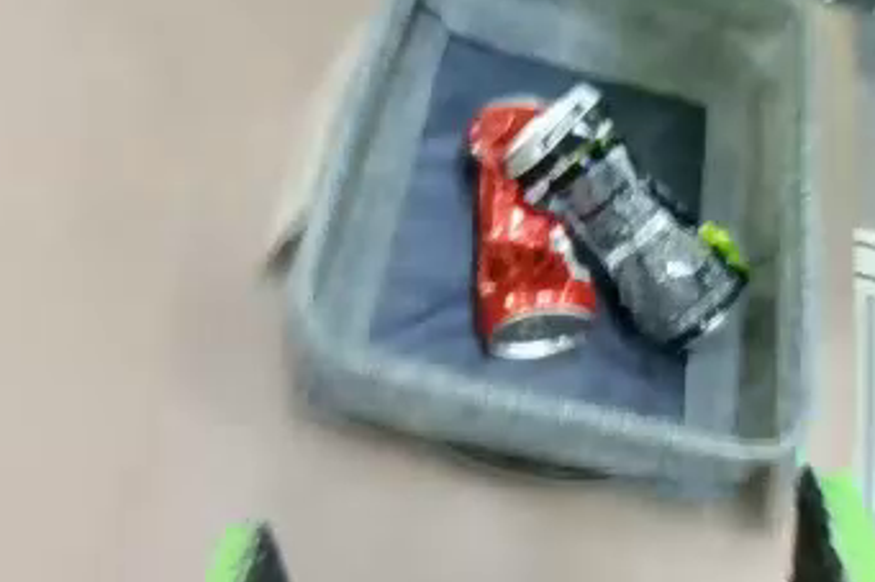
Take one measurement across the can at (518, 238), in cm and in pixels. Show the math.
Actual size ≈ 13.3 cm
Endpoints: (485, 106), (547, 355)
Apparent size = √((547 - 485)² + (355 - 106)²) = 257 px
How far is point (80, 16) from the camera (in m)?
0.50
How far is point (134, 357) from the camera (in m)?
0.42
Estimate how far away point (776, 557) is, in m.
0.43
